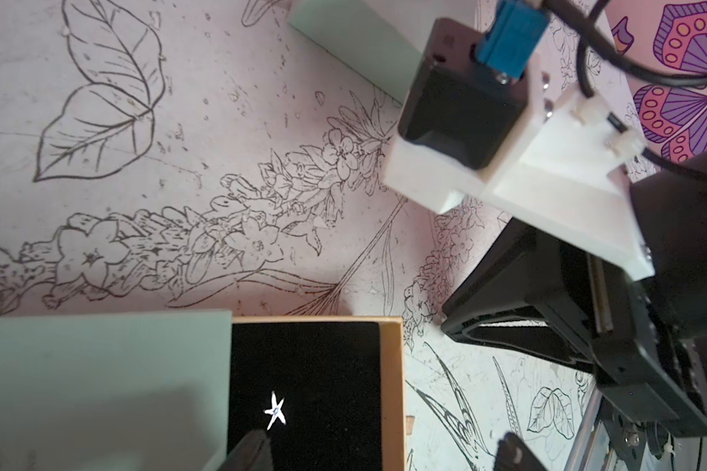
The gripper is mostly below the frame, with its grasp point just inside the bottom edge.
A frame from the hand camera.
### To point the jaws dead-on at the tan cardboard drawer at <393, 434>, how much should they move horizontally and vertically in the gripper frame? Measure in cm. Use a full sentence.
In the gripper's own frame, pointing the fingers straight at the tan cardboard drawer at <393, 434> calls for a shift of 0.3 cm right and 4.6 cm down.

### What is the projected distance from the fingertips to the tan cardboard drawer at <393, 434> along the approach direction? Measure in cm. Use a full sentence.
The gripper's remaining advance to be level with the tan cardboard drawer at <393, 434> is 4.1 cm.

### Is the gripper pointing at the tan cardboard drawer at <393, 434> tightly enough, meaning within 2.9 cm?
nope

